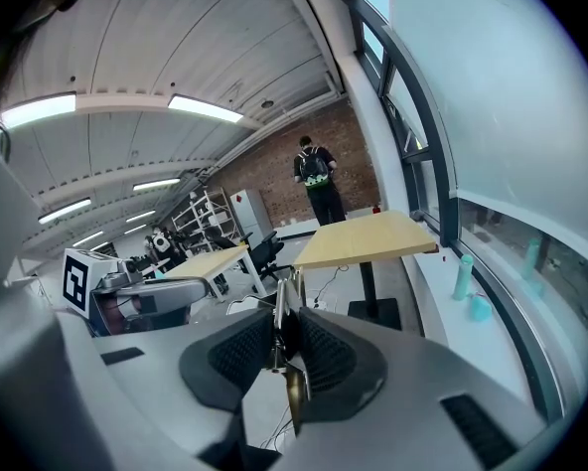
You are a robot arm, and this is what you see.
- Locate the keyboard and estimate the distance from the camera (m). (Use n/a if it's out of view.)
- n/a
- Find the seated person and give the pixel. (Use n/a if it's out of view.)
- n/a
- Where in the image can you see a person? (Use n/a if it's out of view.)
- <315, 178>
